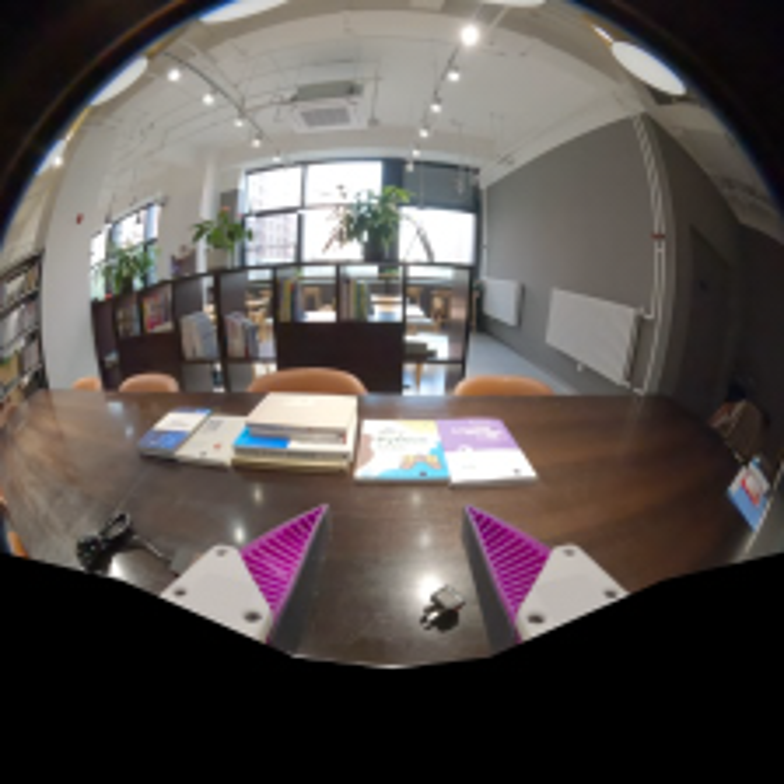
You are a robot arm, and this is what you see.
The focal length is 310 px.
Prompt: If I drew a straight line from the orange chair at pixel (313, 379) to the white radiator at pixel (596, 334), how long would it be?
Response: In the real scene, the orange chair at pixel (313, 379) and the white radiator at pixel (596, 334) are separated by 285.1 cm, point to point.

